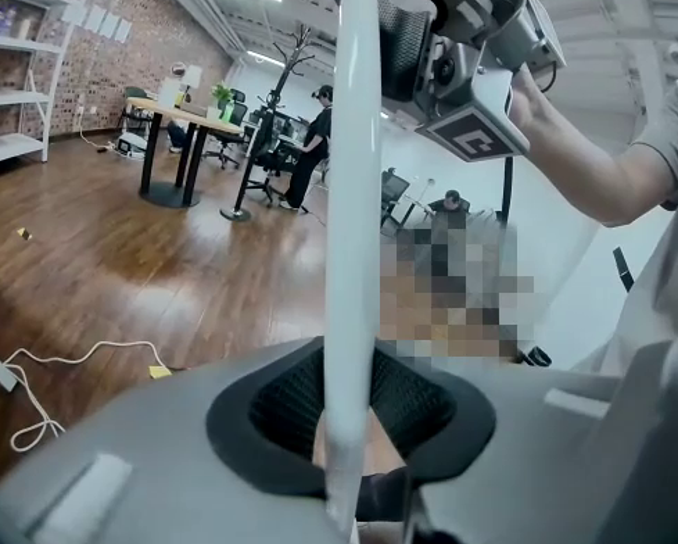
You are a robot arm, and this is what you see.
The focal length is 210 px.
### Distance of the pole at (354, 193) relative to the point at (236, 218)?
[A] 3.98 meters [B] 5.67 meters [C] 2.79 meters [D] 1.96 meters
[D]

### Say the depth of the point at (322, 88).
[A] 6.16 meters [B] 1.80 meters [C] 11.39 meters [D] 3.33 meters
[B]

### I'd like the distance from the camera to the pole at (354, 193).
[A] 0.04 meters [B] 0.19 meters [C] 0.09 meters
[C]

### How far back from the lens is the point at (210, 207)?
[A] 1.70 meters [B] 2.97 meters
[A]

